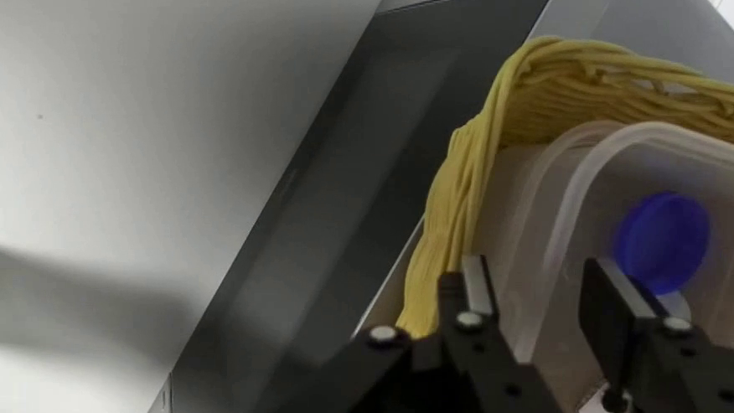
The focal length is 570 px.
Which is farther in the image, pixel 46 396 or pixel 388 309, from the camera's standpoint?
pixel 46 396

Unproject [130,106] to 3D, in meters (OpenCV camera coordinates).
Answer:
(-0.167, -0.070, 0.425)

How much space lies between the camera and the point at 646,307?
13.1 cm

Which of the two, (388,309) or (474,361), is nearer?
(474,361)

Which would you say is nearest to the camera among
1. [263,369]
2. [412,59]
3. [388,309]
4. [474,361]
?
[474,361]

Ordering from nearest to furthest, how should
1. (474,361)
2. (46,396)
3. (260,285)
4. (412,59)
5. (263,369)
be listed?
(474,361) → (263,369) → (412,59) → (260,285) → (46,396)

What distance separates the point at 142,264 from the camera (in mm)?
449

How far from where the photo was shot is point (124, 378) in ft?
1.518

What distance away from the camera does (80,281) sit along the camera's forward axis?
0.439 meters

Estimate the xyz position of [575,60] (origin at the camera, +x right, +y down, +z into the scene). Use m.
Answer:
(0.066, -0.046, 0.181)

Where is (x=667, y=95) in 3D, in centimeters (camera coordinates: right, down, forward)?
(10.2, -3.7, 19.0)

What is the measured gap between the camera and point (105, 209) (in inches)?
17.08

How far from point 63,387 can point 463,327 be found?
1.409 feet

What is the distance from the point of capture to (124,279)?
447 millimetres

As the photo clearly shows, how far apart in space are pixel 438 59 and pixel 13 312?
355 millimetres

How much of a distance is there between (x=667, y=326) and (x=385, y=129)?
0.214 metres

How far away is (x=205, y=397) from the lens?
0.362m

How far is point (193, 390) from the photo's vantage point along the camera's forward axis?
0.389 m

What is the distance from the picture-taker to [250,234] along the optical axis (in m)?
0.459

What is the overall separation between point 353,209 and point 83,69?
0.776ft

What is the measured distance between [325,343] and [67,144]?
0.271m

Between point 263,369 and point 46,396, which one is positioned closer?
point 263,369

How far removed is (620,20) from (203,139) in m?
0.306
